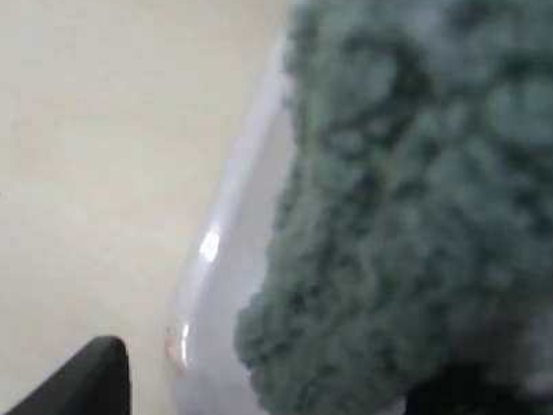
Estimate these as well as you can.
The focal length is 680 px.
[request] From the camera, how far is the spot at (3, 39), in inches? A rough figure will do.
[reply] 8 in
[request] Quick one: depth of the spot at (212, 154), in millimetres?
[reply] 171 mm
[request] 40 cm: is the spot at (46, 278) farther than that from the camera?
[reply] nope
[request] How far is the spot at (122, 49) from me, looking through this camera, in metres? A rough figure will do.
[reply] 0.19 m
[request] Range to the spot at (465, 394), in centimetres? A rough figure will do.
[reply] 9 cm
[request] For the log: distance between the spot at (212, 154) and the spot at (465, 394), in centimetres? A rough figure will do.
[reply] 10 cm
